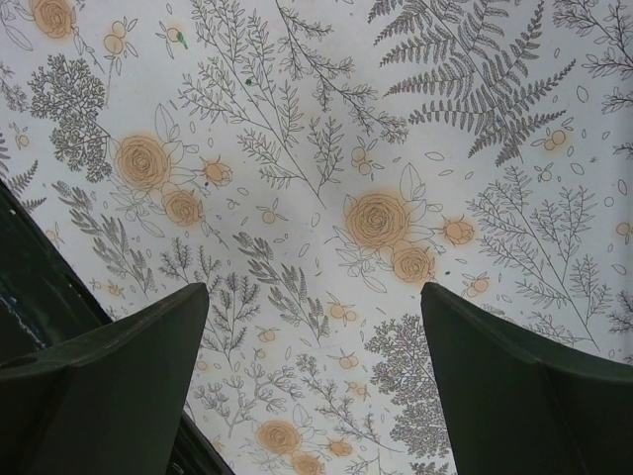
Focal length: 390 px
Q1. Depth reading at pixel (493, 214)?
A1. Looks like 26.2 centimeters.

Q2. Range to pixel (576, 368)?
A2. Close to 6.9 centimeters.

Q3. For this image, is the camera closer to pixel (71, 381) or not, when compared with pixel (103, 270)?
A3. yes

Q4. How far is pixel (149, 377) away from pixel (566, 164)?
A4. Estimated: 26.4 centimeters.

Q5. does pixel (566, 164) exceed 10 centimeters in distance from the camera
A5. yes

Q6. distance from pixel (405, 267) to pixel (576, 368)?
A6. About 21.3 centimeters apart.

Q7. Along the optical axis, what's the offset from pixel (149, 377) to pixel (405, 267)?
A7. It's 18.3 centimeters farther away.

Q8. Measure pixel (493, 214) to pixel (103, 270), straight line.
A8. It comes to 29.8 centimeters.

